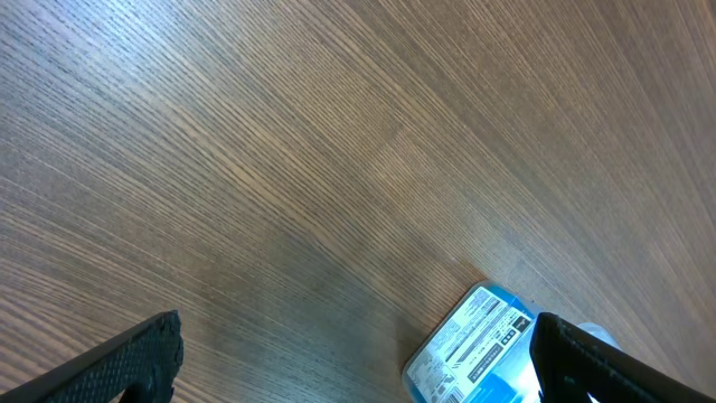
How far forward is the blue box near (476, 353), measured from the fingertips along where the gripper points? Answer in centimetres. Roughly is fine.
12
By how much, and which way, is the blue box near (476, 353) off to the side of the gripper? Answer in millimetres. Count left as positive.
-86
